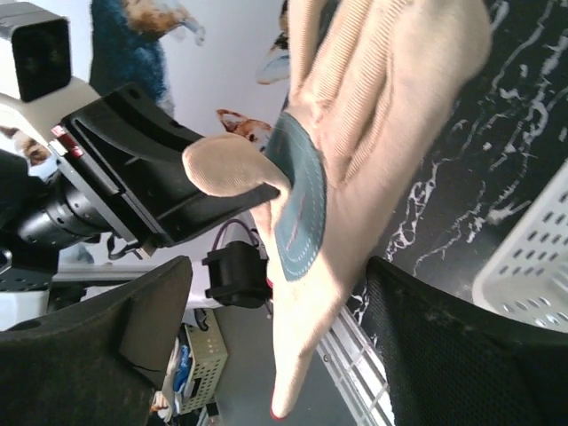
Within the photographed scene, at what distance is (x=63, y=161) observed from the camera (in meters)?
0.199

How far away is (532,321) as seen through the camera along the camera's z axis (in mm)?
223

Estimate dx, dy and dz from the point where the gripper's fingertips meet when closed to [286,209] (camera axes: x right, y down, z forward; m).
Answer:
(0.003, -0.024, 0.037)

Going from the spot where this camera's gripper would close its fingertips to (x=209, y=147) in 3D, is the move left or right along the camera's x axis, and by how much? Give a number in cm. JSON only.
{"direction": "left", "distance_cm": 3.6}

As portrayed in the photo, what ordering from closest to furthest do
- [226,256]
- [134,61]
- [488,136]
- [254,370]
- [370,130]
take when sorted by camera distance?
[370,130], [488,136], [226,256], [134,61], [254,370]

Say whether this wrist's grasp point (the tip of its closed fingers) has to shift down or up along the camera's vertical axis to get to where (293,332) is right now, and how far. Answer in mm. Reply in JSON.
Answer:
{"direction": "down", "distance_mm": 36}

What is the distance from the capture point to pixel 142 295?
0.095 meters

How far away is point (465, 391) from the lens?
2.61 inches

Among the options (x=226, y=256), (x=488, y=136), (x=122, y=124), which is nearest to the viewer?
(x=122, y=124)

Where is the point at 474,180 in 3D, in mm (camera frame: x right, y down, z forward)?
(182, -35, 331)

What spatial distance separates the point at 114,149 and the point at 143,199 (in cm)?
3.4

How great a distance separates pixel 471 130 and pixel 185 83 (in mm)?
495

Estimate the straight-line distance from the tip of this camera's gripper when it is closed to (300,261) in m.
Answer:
0.014

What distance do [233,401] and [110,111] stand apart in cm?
70.9

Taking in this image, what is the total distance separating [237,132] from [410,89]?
0.661m

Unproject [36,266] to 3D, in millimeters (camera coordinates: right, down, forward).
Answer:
(-200, 40, 277)

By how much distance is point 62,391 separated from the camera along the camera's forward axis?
6.1cm

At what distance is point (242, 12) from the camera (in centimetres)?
60.6

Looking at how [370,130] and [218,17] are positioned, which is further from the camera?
[218,17]

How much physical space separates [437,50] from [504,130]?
0.892 ft

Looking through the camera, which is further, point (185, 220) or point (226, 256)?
point (226, 256)

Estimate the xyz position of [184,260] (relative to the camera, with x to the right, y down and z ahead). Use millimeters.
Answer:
(-38, 16, 131)

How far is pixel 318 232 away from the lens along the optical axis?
0.144m

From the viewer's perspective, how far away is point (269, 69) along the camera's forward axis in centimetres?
68.4

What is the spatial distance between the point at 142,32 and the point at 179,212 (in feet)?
1.559

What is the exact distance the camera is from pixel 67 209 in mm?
237
